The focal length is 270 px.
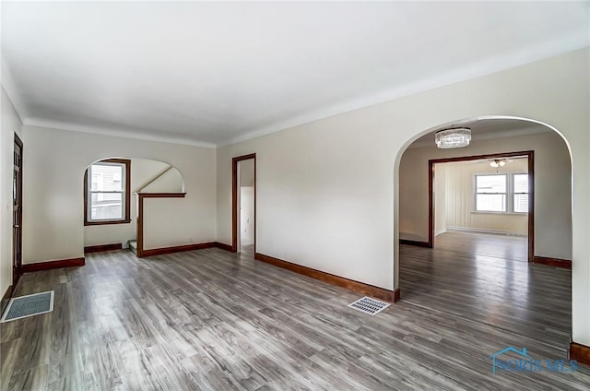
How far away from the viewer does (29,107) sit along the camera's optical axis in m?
3.93

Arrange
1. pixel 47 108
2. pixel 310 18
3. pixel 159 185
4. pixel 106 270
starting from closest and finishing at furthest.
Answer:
pixel 310 18 → pixel 47 108 → pixel 106 270 → pixel 159 185

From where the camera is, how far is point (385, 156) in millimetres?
3383

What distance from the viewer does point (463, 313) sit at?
9.91ft

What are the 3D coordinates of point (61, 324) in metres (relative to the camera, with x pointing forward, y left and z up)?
(2.77, 2.37, -1.30)

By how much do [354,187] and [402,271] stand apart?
6.53 ft

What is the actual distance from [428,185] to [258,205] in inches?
171

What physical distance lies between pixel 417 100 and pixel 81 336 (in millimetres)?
4184

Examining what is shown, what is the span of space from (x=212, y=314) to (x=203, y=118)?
307 cm

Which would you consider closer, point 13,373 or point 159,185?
point 13,373

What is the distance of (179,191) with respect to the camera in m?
7.06

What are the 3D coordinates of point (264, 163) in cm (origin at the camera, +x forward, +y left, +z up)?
(534, 60, 62)

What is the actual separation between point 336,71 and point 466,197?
30.1 feet

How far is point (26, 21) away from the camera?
1979 millimetres

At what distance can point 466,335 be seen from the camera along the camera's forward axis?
257 cm

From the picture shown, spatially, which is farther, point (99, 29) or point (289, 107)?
point (289, 107)

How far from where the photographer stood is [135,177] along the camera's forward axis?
6938 mm

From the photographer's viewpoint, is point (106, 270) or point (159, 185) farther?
point (159, 185)

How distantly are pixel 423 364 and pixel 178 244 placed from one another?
219 inches

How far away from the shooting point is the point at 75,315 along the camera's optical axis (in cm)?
296

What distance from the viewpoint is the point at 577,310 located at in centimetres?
217

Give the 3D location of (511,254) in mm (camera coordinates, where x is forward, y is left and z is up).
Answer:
(6070, -4800, -1300)

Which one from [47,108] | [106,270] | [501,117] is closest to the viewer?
[501,117]
